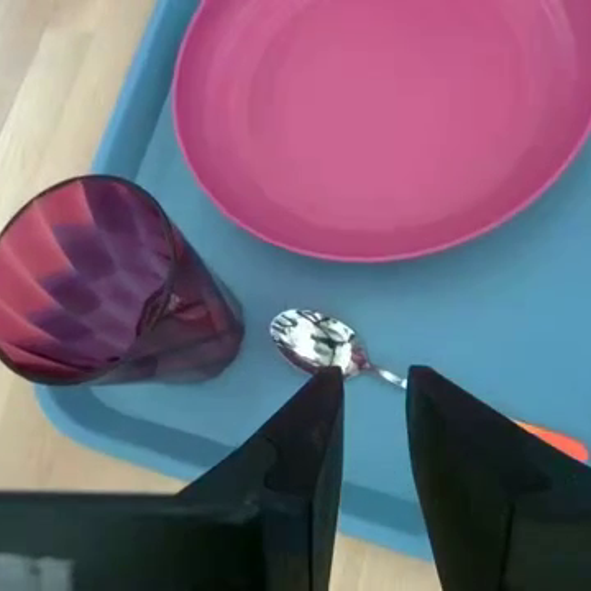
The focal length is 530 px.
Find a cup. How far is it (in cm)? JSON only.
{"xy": [94, 283], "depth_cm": 27.1}
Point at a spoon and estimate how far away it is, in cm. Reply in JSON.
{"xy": [332, 343], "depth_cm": 29.9}
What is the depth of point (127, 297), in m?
0.30
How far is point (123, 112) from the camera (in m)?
0.35
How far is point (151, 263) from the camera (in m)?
0.29
